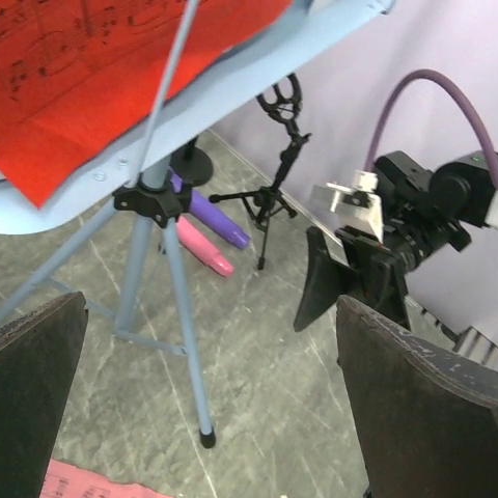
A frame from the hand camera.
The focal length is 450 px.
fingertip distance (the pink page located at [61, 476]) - 439 mm
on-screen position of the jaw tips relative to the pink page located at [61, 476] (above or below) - above
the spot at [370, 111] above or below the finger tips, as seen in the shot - above
